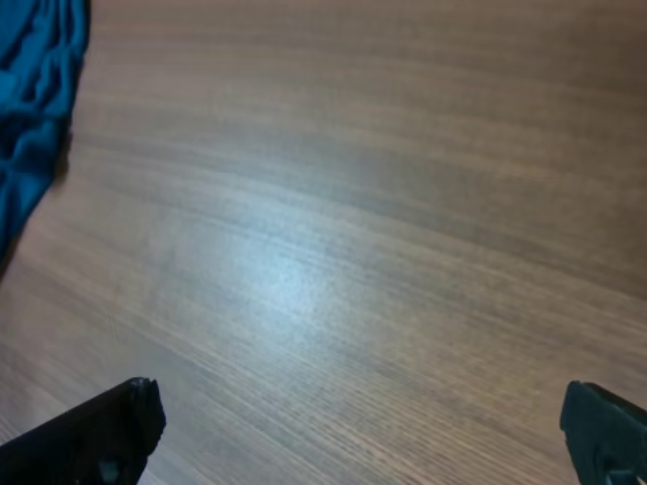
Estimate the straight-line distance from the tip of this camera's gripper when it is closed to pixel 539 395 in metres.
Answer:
0.185

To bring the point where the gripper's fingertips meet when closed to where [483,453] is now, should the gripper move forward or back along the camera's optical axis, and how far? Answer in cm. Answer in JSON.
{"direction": "forward", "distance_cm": 14.0}

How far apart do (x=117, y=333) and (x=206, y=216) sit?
0.120 metres

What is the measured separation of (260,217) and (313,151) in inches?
2.70

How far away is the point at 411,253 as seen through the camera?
0.962 feet

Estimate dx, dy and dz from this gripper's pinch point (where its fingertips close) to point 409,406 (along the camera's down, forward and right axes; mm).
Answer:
(64, 165, 44)

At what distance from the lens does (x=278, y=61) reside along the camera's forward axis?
41.6 centimetres

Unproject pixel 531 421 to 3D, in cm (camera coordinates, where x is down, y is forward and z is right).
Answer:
(9.8, 23.0, 11.5)

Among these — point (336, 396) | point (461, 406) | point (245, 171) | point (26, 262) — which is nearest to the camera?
point (461, 406)

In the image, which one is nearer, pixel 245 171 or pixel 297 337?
pixel 297 337

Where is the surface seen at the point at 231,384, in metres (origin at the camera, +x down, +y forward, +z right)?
(0.100, 0.314, -0.064)

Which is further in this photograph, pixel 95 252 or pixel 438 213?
pixel 95 252

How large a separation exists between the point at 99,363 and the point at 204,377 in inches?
4.17

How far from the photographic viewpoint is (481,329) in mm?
257

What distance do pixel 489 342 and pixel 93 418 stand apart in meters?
0.226

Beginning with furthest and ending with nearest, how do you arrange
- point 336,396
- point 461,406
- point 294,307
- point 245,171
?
point 245,171
point 294,307
point 336,396
point 461,406

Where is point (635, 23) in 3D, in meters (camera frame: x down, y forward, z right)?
(-0.154, 0.284, 0.219)

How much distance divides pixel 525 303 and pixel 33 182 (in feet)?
1.626

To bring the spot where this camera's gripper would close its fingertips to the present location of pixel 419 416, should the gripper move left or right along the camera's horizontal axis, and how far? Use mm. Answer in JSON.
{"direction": "right", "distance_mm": 49}

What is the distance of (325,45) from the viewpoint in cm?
39.8

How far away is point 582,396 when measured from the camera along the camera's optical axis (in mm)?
85

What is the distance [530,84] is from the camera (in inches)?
11.87

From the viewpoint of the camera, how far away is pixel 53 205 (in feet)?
1.552

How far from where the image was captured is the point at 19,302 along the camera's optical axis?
439mm

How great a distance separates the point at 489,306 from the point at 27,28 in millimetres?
662

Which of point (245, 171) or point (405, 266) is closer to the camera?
point (405, 266)

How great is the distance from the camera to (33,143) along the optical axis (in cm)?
47.9
